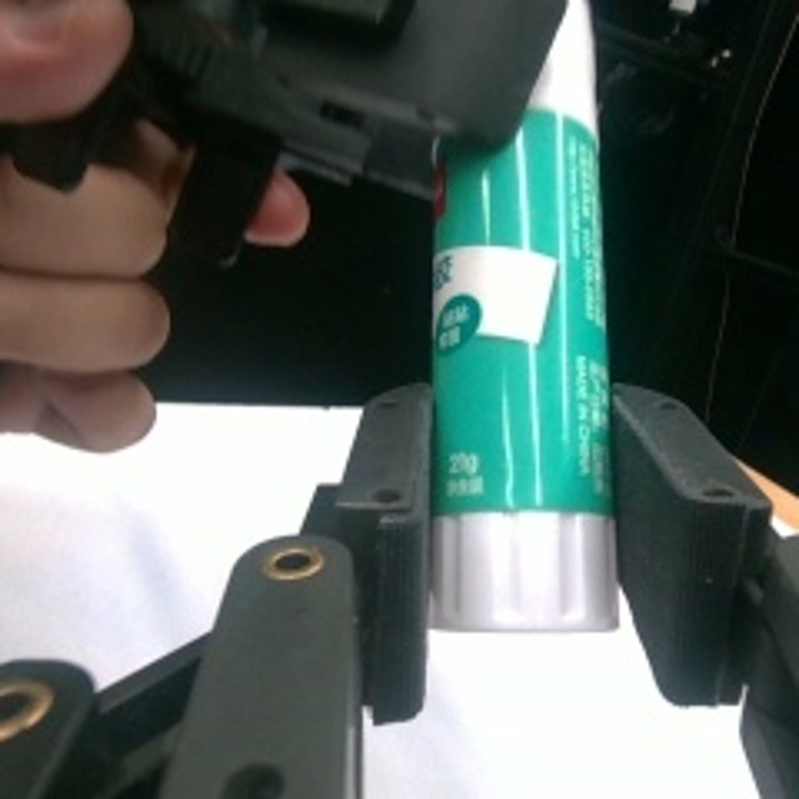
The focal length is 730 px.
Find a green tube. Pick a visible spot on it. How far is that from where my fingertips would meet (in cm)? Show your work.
Where the fingertips would meet: at (502, 441), depth ≈ 11.2 cm
Green tube: at (521, 251), depth ≈ 9.2 cm
Forward = object depth - fingertip depth = 9.2 - 11.2 = -2.0 cm
Right of the fingertips ≈ 0.1 cm
Down from the fingertips ≈ -2.5 cm
Total distance = sqrt(forward^2 + right^2 + down^2) = sqrt((-2.0)^2 + 0.1^2 + (-2.5)^2) = 3.2 cm
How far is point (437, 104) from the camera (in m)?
0.100
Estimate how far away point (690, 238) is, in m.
1.352
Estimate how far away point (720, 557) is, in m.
0.072
